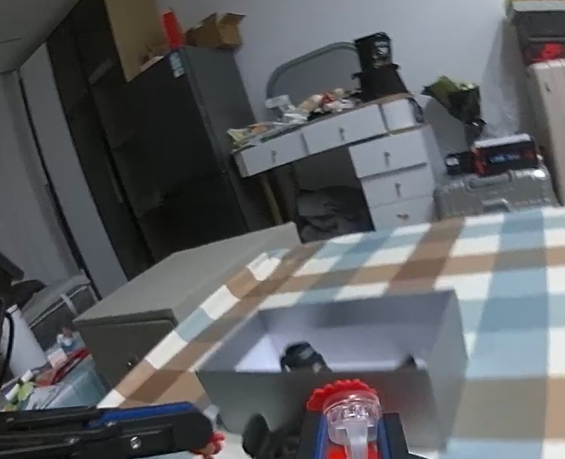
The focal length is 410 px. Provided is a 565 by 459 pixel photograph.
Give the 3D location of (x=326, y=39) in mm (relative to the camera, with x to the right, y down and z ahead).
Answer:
(208, -1125, 2189)

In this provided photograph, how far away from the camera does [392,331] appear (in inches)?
12.03

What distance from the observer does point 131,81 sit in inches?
91.10

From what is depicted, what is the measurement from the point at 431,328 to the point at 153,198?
254.0 centimetres

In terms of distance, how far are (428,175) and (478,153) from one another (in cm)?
35.7

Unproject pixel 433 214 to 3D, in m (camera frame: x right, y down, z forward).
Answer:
(0.684, -0.085, 1.777)

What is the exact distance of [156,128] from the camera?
2328mm

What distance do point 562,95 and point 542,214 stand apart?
116.0cm

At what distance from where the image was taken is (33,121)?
9.703ft

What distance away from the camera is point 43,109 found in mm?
2860

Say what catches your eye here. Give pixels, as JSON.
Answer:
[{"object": "clear tag", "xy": [352, 428]}]

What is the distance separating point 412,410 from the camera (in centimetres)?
20.5

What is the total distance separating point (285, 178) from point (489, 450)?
2336 millimetres

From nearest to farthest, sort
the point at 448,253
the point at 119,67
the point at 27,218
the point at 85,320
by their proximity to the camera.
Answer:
the point at 448,253
the point at 85,320
the point at 119,67
the point at 27,218

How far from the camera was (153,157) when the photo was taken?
7.962 feet

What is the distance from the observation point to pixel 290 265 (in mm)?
717

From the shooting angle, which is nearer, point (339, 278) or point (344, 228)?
point (339, 278)

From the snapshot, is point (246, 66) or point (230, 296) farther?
point (246, 66)
